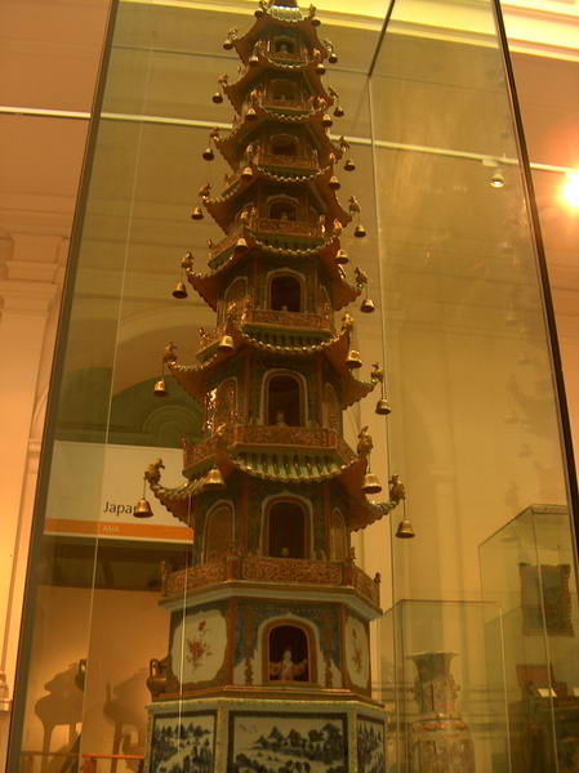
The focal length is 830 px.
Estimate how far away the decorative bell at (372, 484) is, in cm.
163.4
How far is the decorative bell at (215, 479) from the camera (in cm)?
158.9
